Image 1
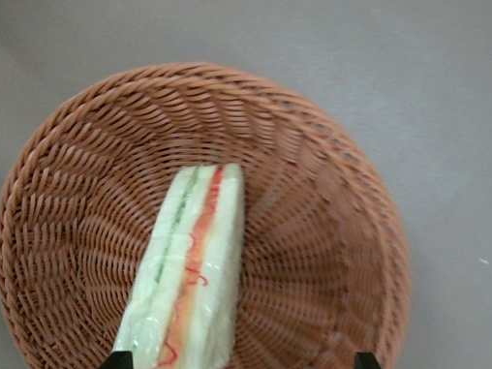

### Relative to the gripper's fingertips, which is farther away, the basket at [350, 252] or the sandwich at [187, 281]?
the basket

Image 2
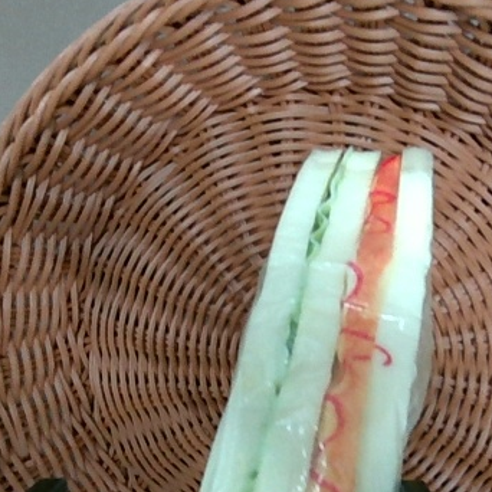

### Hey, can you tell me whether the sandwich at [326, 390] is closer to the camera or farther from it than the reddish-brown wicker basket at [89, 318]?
closer

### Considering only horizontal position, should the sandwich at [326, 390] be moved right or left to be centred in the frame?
left

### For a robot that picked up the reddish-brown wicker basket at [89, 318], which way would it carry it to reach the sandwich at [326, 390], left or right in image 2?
right

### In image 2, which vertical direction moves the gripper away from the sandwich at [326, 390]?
down

